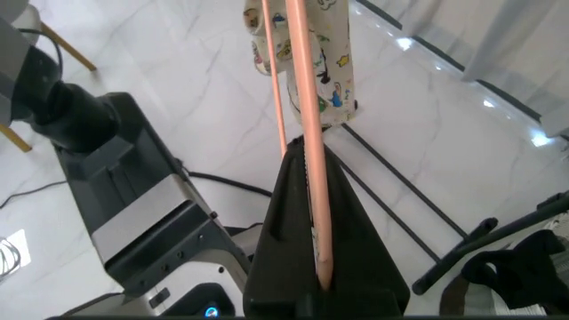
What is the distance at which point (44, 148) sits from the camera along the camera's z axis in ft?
4.582

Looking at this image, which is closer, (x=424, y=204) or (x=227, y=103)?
(x=424, y=204)

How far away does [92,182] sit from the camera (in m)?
0.433

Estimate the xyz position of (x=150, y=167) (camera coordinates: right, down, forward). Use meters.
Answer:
(-0.194, 0.009, 0.429)

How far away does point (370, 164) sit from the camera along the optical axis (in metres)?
1.201

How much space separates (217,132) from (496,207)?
1.182 m

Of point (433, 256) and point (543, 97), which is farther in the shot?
point (543, 97)

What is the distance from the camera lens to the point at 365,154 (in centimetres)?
122.5

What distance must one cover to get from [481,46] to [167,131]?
56.82 inches

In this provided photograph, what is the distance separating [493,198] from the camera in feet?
3.590

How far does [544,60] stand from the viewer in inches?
44.11

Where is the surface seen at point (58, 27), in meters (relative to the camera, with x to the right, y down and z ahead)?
(-1.415, -0.855, 1.812)

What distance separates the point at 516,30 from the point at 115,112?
4.726ft

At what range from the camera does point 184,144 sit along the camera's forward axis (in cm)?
132.2

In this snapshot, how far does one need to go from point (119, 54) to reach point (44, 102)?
1513 mm

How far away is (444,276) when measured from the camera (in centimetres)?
97.2

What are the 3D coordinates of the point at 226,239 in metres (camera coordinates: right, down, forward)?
(-0.076, 0.108, 0.398)

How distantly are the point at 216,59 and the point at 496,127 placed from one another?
1393 millimetres

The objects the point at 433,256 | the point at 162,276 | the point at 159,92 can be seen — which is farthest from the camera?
the point at 159,92

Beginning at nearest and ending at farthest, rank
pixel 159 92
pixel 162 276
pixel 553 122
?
1. pixel 162 276
2. pixel 553 122
3. pixel 159 92

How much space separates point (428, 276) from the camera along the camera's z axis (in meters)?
0.969

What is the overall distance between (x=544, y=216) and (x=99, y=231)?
850 mm

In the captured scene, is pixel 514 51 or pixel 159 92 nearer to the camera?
pixel 514 51
